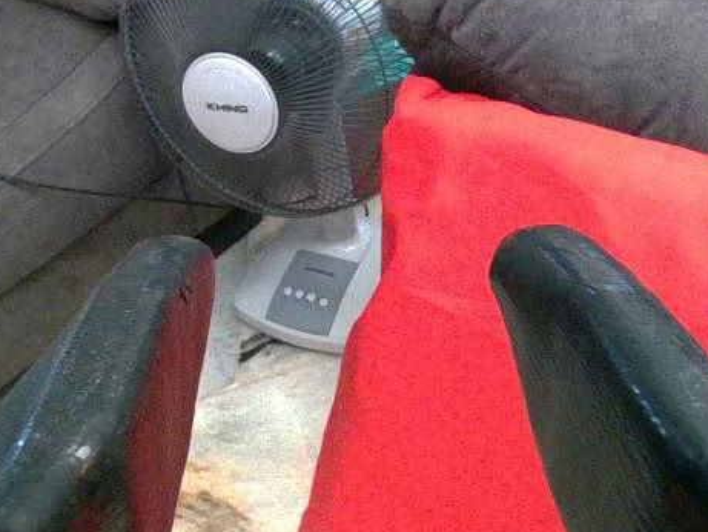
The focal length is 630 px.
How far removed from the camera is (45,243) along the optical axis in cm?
68.3

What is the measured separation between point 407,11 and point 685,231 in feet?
0.696

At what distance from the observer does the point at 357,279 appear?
0.864 metres

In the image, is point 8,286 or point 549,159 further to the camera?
point 8,286

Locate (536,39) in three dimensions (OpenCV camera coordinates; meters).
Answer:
(0.103, -0.129, 0.349)

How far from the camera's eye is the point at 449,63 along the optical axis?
39.3 cm

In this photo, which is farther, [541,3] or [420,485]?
[420,485]

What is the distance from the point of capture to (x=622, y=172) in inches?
12.66

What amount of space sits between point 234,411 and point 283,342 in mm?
121

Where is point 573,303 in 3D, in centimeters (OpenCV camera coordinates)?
(2.8, 0.5, 8.1)

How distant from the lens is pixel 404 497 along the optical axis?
39.4 cm

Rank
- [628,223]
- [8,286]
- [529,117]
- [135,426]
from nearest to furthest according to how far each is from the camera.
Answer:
[135,426], [628,223], [529,117], [8,286]

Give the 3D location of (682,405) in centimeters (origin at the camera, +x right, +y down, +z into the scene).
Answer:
(3.2, 1.3, 6.4)

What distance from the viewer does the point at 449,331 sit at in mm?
364

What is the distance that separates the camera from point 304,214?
679mm

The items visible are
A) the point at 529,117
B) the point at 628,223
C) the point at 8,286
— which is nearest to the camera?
the point at 628,223

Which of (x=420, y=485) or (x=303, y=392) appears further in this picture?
(x=303, y=392)

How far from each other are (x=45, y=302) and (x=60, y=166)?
185 millimetres

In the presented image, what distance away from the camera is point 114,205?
2.398ft

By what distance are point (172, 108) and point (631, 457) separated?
61.0 centimetres

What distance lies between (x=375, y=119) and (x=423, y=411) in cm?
31.0

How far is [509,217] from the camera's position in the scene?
34.4cm

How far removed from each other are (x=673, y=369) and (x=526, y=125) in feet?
1.000
